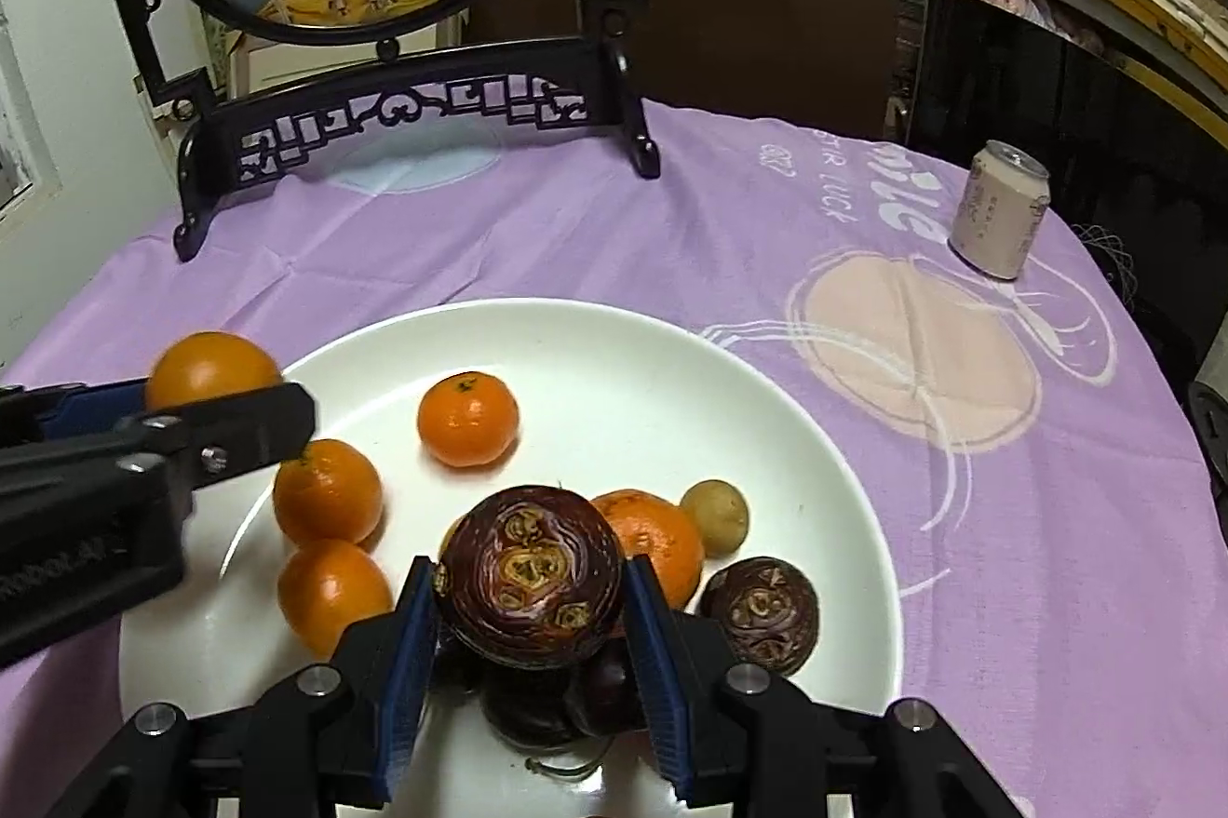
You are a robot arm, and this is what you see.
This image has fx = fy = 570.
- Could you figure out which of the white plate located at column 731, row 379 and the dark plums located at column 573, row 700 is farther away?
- the white plate
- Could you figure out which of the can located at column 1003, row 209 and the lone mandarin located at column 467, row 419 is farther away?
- the can
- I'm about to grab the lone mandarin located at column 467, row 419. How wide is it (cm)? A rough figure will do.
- 4 centimeters
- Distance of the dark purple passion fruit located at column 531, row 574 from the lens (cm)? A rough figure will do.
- 11 centimeters
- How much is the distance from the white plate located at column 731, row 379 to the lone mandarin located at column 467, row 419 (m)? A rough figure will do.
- 0.10 meters
